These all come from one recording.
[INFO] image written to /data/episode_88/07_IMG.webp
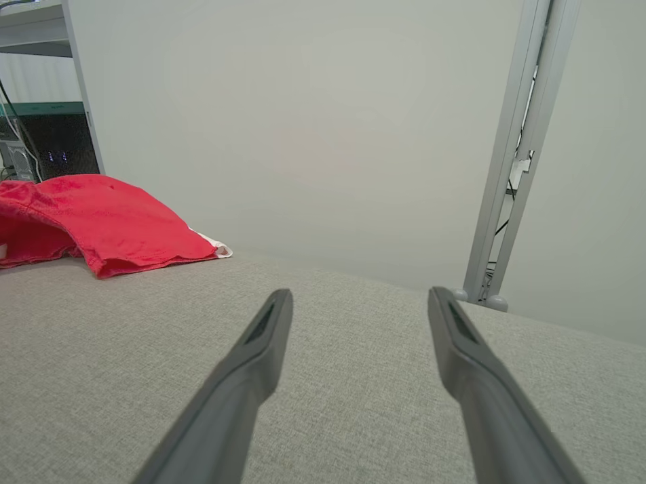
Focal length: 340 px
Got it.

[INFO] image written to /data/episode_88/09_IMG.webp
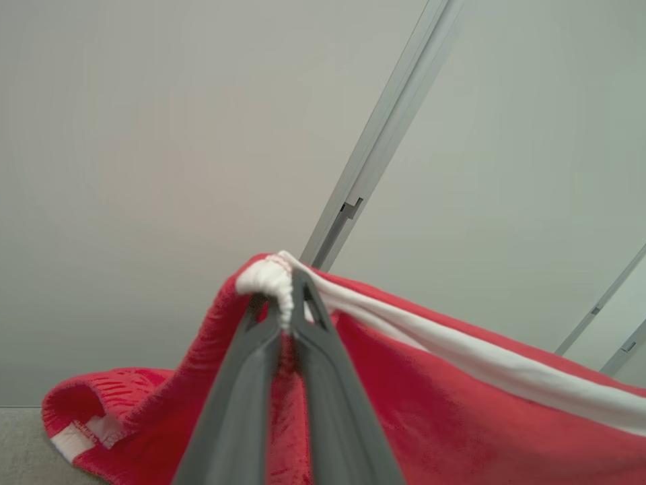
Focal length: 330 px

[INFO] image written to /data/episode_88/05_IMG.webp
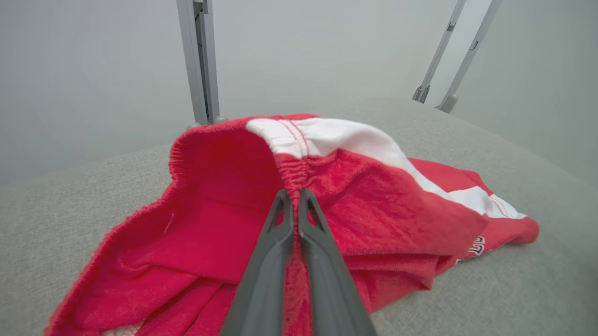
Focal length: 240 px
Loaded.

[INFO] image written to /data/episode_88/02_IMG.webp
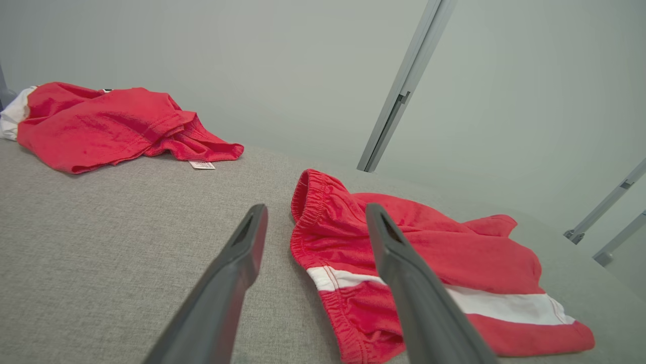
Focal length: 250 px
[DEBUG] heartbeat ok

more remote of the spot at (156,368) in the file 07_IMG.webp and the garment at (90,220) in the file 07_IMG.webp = garment at (90,220) in the file 07_IMG.webp
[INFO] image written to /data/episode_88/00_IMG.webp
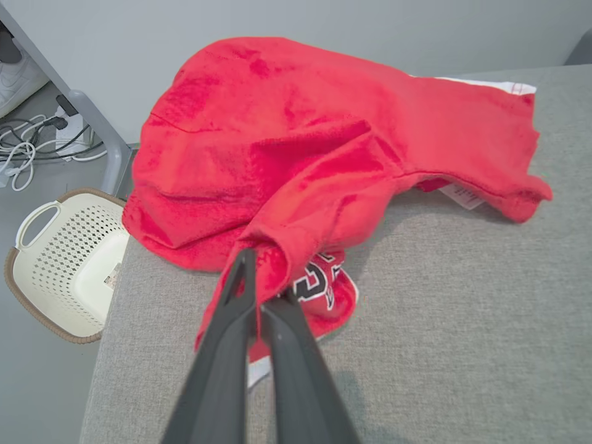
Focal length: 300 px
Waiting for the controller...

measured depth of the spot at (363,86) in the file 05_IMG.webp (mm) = 867
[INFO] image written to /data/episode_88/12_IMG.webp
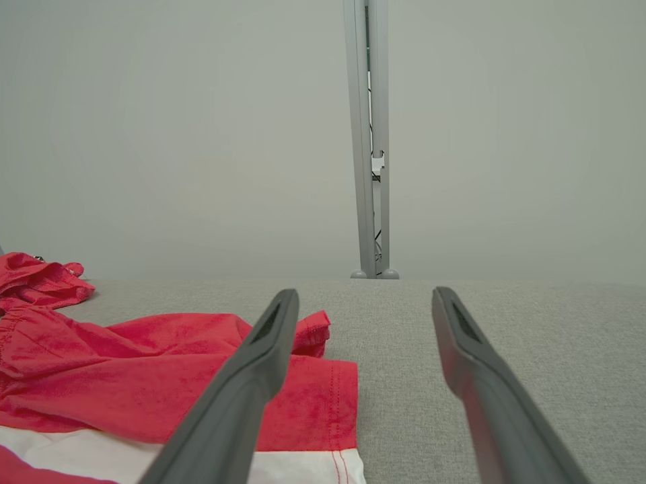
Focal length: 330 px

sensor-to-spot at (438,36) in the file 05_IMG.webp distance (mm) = 944
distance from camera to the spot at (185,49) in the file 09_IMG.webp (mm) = 303
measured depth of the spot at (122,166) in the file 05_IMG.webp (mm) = 248
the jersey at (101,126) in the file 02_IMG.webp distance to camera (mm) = 274
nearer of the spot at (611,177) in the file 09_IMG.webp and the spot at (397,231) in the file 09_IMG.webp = spot at (397,231) in the file 09_IMG.webp
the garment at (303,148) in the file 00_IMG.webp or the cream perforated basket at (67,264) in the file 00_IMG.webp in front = garment
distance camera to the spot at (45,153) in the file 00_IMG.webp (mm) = 862
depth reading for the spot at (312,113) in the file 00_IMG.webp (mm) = 206
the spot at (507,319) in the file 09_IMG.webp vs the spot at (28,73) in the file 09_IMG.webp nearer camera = spot at (28,73) in the file 09_IMG.webp
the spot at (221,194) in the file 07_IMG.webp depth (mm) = 807
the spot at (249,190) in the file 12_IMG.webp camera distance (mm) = 735
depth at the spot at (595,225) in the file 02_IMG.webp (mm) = 964
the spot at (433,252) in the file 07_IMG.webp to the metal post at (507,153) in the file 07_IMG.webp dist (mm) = 206
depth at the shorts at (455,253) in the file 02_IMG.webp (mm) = 251
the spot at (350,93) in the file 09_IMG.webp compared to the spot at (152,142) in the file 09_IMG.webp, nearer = spot at (152,142) in the file 09_IMG.webp
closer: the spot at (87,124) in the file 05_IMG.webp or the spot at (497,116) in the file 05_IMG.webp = spot at (87,124) in the file 05_IMG.webp
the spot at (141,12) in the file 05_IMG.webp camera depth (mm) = 407
